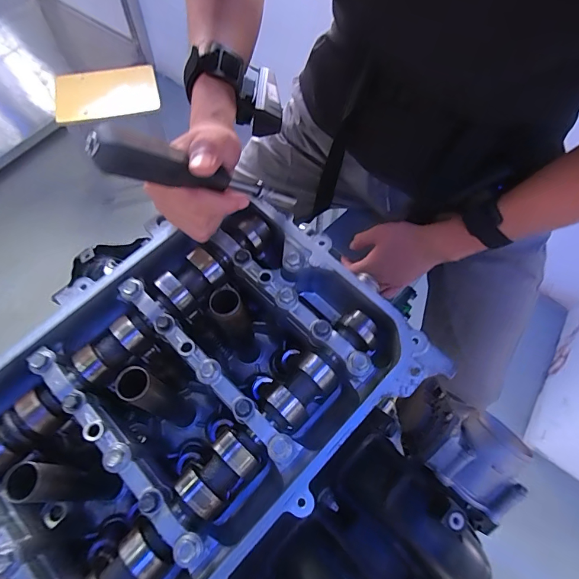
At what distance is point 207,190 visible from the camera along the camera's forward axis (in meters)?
0.28

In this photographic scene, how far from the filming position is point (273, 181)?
606 millimetres

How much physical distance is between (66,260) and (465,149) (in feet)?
5.94

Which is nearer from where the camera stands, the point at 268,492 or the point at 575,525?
the point at 268,492

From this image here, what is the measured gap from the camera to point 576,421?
1.16m

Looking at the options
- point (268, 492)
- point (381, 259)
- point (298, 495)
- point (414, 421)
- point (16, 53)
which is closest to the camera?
point (298, 495)

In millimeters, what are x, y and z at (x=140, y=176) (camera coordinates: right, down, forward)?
(-94, -71, 244)

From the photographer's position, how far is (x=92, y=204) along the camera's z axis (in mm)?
1826

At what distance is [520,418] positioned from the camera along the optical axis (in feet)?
4.48

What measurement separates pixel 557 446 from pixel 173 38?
218.7 centimetres

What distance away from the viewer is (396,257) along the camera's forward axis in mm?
499

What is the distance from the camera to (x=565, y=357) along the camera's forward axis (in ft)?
4.45

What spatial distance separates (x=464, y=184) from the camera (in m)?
0.44

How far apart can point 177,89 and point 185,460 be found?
79.42 inches

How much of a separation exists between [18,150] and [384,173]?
5.615 feet

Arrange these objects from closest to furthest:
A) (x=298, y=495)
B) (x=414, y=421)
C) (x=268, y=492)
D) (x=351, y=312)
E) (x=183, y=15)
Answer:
(x=298, y=495) < (x=268, y=492) < (x=351, y=312) < (x=414, y=421) < (x=183, y=15)

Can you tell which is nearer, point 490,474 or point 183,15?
point 490,474

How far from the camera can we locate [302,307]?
1.085 ft

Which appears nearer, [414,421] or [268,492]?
[268,492]

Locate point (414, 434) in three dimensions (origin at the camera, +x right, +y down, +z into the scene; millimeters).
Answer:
(125, 144, 388)

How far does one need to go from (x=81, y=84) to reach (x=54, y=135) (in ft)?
1.63

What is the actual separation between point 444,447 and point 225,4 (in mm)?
472

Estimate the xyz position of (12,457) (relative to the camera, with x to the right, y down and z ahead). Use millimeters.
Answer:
(-212, 129, 298)
